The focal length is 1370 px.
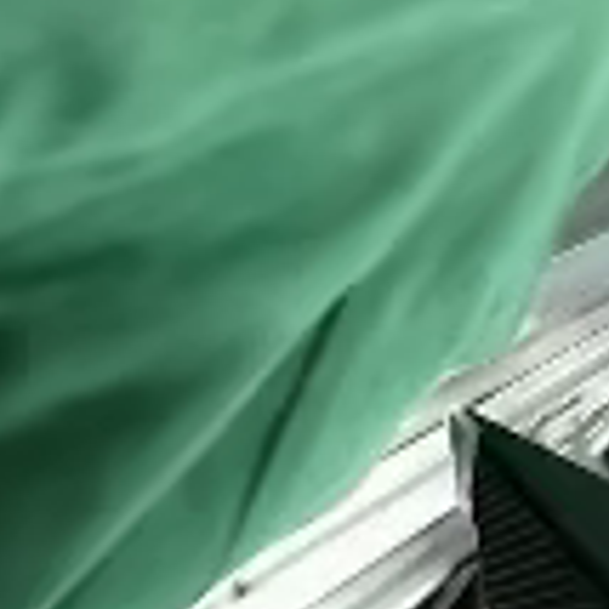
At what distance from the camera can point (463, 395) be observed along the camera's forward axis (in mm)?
432

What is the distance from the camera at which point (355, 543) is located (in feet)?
1.322

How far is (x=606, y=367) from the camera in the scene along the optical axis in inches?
19.60

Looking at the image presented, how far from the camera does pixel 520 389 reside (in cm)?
46.0

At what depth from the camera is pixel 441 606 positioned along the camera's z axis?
60.3cm

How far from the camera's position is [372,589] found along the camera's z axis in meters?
0.550

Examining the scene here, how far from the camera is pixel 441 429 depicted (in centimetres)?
43.1

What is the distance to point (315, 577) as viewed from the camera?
39.5 cm
